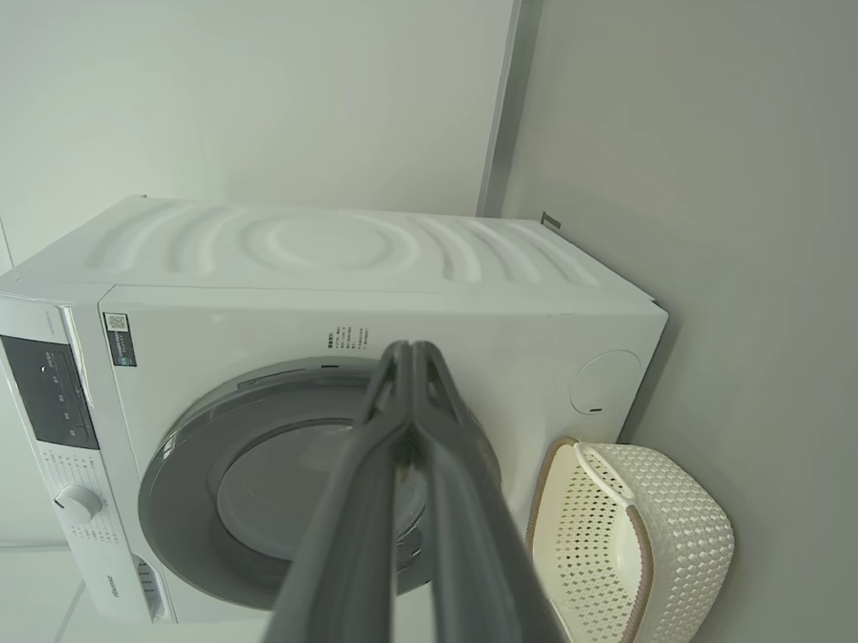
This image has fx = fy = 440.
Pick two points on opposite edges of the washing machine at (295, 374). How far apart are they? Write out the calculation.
Real size ≈ 85.0 cm
Edge pixels: (38, 462), (607, 269)
Size in the image = √((607 − 38)² + (462 − 269)²) = 601 px
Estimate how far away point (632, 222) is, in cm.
67.9
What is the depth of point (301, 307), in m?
0.505
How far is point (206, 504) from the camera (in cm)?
58.1
